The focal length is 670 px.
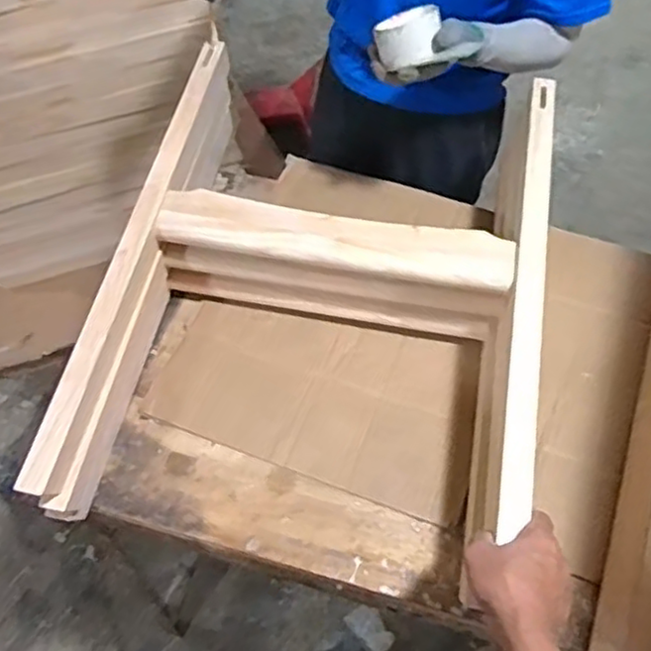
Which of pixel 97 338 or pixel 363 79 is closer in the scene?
pixel 97 338

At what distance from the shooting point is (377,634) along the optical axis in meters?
1.413

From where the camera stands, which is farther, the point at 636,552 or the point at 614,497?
the point at 614,497

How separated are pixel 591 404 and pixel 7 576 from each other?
1289 millimetres

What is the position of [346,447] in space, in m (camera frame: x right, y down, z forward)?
(0.025, 0.155, 0.848)

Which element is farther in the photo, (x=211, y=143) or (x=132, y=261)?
(x=211, y=143)

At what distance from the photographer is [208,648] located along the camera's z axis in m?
1.402

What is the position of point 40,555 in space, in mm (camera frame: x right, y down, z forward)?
(-653, 526, 1485)

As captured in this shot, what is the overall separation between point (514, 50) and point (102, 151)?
105.7 cm

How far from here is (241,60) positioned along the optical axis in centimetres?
245.6

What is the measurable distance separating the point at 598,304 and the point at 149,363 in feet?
2.103

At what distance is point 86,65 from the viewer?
1.483 meters

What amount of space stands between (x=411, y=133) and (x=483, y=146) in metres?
0.138

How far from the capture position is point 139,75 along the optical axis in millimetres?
1548

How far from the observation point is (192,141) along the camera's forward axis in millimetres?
942

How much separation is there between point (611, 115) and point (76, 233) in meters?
1.898

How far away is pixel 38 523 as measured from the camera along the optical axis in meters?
1.533

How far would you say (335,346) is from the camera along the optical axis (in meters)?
0.936

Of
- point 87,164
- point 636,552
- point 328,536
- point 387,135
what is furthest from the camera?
point 87,164

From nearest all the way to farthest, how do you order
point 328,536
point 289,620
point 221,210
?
point 328,536 < point 221,210 < point 289,620

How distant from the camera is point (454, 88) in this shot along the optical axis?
1138mm

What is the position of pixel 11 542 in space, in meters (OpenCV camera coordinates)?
(-0.731, 0.506, 1.509)

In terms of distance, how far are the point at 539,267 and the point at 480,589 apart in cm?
38.6
